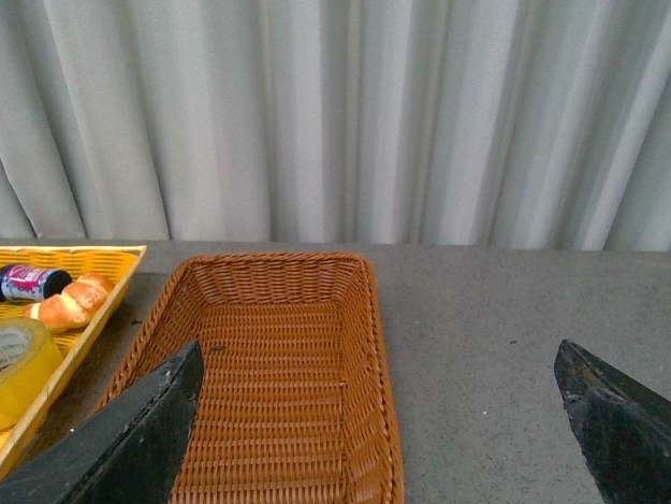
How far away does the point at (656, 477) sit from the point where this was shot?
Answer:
7 cm
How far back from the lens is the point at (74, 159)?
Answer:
66 cm
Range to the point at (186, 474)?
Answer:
35 cm
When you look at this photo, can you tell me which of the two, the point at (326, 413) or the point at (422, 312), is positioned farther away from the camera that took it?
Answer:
The point at (422, 312)
